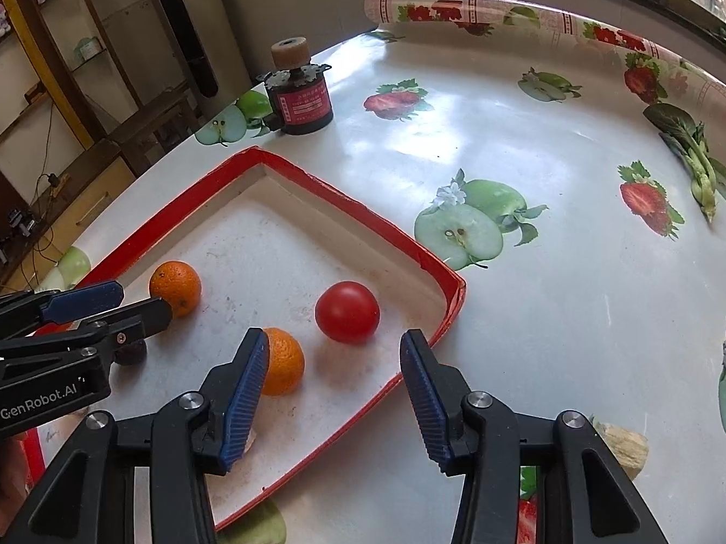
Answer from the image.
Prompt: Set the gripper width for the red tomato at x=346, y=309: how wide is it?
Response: 3.2 cm

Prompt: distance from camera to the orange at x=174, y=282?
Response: 19.1 cm

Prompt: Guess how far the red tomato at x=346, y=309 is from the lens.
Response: 16.0 cm

